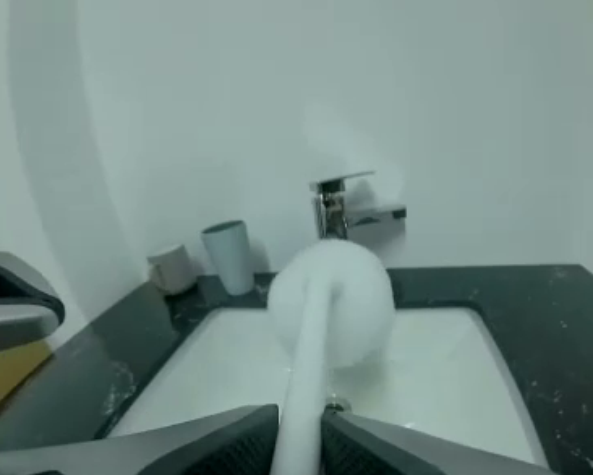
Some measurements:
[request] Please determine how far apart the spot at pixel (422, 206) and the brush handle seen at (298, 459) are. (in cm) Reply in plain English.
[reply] Roughly 44.7 cm in a straight line.
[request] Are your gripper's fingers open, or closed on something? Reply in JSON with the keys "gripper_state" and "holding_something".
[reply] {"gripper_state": "closed", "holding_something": true}
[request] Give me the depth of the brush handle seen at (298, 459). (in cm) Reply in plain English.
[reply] About 7.8 cm.
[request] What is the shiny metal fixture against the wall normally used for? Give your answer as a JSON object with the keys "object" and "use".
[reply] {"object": "faucet", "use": "turning water on and off and directing it into the basin"}
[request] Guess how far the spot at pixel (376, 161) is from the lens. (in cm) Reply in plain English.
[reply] Depth: 42.3 cm.
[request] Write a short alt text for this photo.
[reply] Gripper holding a white round-headed tool over a sink
